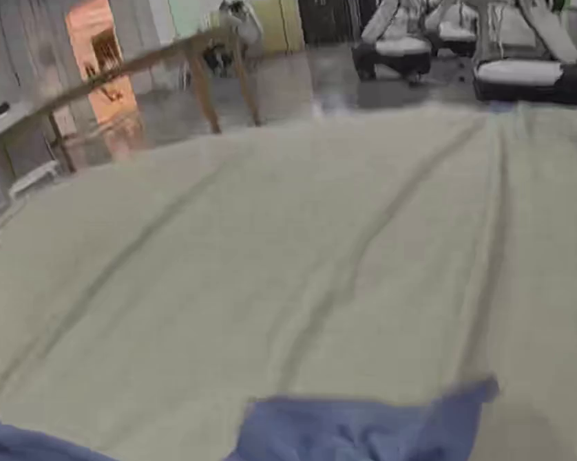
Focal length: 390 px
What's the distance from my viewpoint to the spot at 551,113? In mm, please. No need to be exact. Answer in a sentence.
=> The camera is separated from the spot at 551,113 by 676 millimetres.
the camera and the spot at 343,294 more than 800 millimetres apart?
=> No.
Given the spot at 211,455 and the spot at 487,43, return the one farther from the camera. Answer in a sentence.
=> Between the spot at 211,455 and the spot at 487,43, the one lying at greater depth is the spot at 487,43.
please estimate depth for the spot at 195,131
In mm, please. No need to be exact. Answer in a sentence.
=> Looking through the camera, the spot at 195,131 is about 3946 millimetres away.
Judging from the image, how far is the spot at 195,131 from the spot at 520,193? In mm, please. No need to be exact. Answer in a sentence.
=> distance from the spot at 195,131 to the spot at 520,193 is roughly 3867 millimetres
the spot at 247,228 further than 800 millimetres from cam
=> No.
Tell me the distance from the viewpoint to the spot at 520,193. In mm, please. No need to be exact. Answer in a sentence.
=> The spot at 520,193 sits 412 millimetres from the camera.
